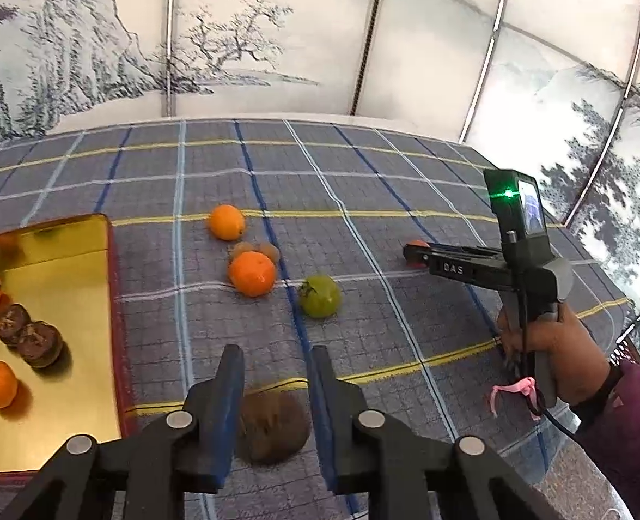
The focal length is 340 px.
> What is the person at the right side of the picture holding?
A black hand-held gripper device
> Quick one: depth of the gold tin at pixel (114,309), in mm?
In this image, the depth of the gold tin at pixel (114,309) is roughly 210 mm.
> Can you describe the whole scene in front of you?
Your two dark gripper jaws reach over a table covered with a checked cloth, where orange, green and brown round items are scattered. A gold tray with a red rim sits on the left with more round items in it, and a person on the right holds a hand-held gripper grasping a reddish item. Behind the table are pale panels decorated with ink-style landscapes of trees and mountains.
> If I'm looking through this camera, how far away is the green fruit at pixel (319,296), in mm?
Seen from the camera, the green fruit at pixel (319,296) lies at a depth of 277 mm.
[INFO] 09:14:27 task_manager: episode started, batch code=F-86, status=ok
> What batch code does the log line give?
F-86
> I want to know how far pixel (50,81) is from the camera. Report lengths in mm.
The depth of pixel (50,81) is 482 mm.
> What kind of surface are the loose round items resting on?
A grey checked cloth with blue, white and yellow lines
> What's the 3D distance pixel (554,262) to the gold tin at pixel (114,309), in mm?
distance from pixel (554,262) to the gold tin at pixel (114,309) is roughly 350 mm
